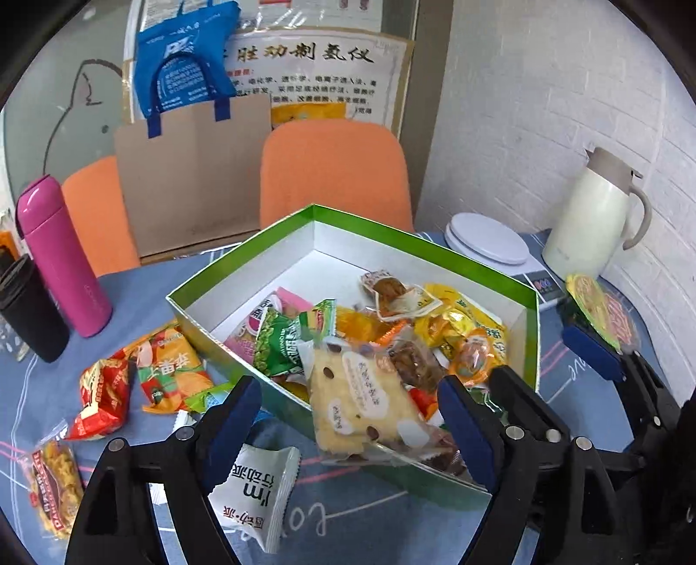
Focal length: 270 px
### Can you tell how far the biscuit pack at pixel (x=363, y=402) is from the camera? Round it.
13 cm

### For this image, determine the depth of the spot at (x=422, y=206). Round it.
104 cm

### Who's closer to the camera, the box at pixel (x=348, y=217) or the spot at (x=385, y=389)?
the spot at (x=385, y=389)

### The spot at (x=427, y=316) vs the spot at (x=429, y=353), which is nearer the lens?
the spot at (x=429, y=353)

